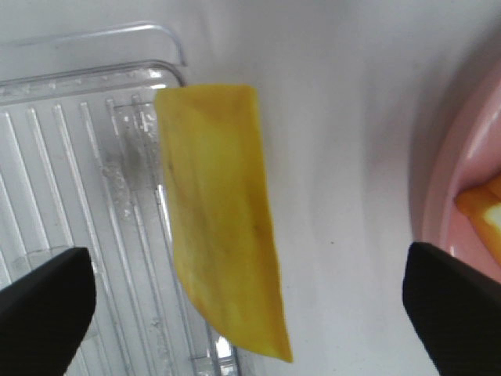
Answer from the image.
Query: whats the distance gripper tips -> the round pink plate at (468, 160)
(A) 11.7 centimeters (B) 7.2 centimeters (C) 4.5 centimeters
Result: A
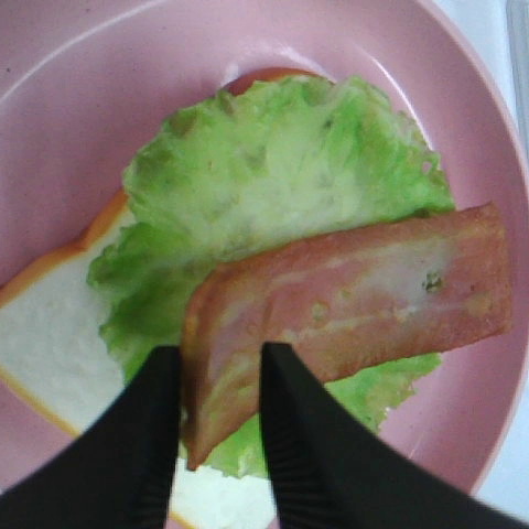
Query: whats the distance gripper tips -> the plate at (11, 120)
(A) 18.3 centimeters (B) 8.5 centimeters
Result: B
